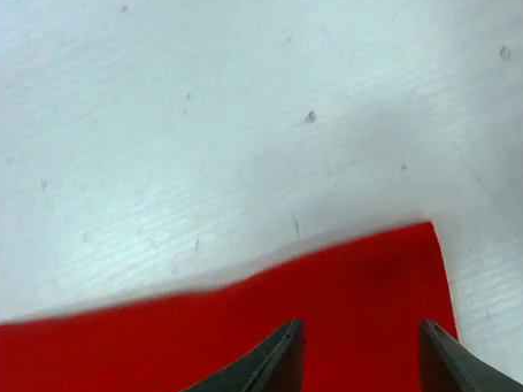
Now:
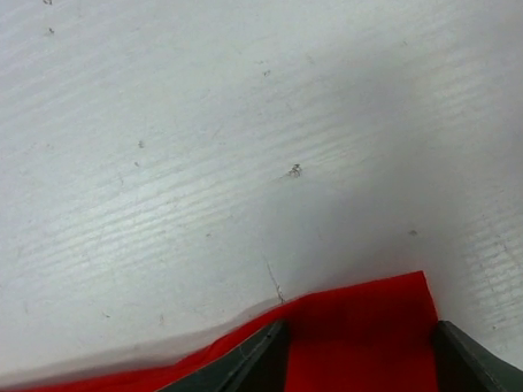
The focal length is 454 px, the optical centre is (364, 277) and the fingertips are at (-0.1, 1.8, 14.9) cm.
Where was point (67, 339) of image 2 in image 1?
[116, 265]
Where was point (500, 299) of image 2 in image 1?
[476, 223]
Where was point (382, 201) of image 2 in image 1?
[380, 142]
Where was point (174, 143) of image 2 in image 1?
[215, 96]
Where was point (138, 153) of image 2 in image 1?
[186, 103]
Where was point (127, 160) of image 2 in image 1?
[177, 109]
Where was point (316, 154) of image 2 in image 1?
[327, 102]
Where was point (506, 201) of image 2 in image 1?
[478, 140]
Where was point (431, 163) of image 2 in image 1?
[418, 110]
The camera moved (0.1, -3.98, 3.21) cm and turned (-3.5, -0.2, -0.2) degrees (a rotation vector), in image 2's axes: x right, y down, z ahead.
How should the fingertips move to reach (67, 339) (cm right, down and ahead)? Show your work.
Same point in image 1: (116, 265)
Lens distortion: small
Corrected for the turn = (116, 265) rotated by (3.5, 0.2, 0.2) degrees = (117, 236)
Disparity in y = 236 − 339 = -103 px
Pixels from centre = 236 − 277 = -41 px
Depth = (focal length × move down − pixels from centre × move ahead) ÷ disparity = (454 × (-3.98) − (-41) × 3.21) ÷ (-103) = (-1806.92 − (-131.61)) ÷ (-103) = -1675.31 ÷ (-103) = 16.3 cm
Right of the camera ≈ -10.8 cm
Down from the camera ≈ 2.3 cm
Offset = (right, down, depth) − fingertips = (-10.8, 2.3, 16.3) − (-0.1, 1.8, 14.9) = (-10.7, 0.5, 1.4) cm
Between the fingers? no
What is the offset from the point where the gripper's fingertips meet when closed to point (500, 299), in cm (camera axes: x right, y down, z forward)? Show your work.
Same point in image 1: (476, 223)
Lens distortion: small
Corrected for the turn = (476, 223) rotated by (3.5, 0.2, 0.2) degrees = (479, 195)
Disparity in y = 195 − 299 = -104 px
Pixels from centre = 195 − 277 = -82 px
Depth = (focal length × move down − pixels from centre × move ahead) ÷ disparity = (454 × (-3.98) − (-82) × 3.21) ÷ (-104) = (-1806.92 − (-263.22)) ÷ (-104) = -1543.7 ÷ (-104) = 14.8 cm
Right of the camera = (x − centre x) × depth ÷ focal length = (500 − 364) × 14.8 ÷ 454 = 4.4 cm
Down from the camera = (y − centre y) × depth ÷ focal length = (299 − 277) × 14.8 ÷ 454 = 0.7 cm
Offset = (right, down, depth) − fingertips = (4.4, 0.7, 14.8) − (-0.1, 1.8, 14.9) = (4.5, -1.1, -0.1) cm
Between the fingers? maybe
